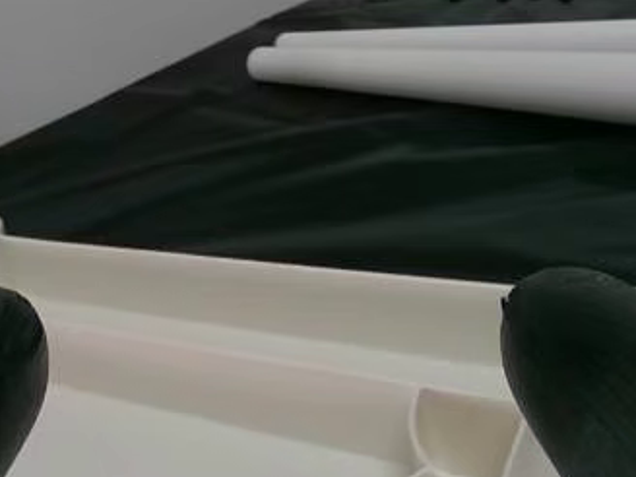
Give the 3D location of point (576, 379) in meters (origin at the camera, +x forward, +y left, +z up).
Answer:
(0.090, -0.028, -0.015)

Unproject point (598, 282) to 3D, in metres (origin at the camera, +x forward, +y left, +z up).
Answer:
(0.094, -0.031, -0.005)

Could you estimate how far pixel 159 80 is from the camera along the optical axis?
2.371 feet

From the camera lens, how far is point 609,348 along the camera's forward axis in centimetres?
8.4

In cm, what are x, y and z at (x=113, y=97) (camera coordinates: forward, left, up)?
(68.5, 18.0, 12.4)

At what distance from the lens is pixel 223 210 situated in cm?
44.2

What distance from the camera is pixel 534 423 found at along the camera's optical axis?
0.101 meters

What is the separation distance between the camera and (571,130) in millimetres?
448

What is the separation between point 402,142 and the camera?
1.588 feet

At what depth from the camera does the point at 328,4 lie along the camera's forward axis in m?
0.869

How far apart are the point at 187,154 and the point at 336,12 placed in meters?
0.387

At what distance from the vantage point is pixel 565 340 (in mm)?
93

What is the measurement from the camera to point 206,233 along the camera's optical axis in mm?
419
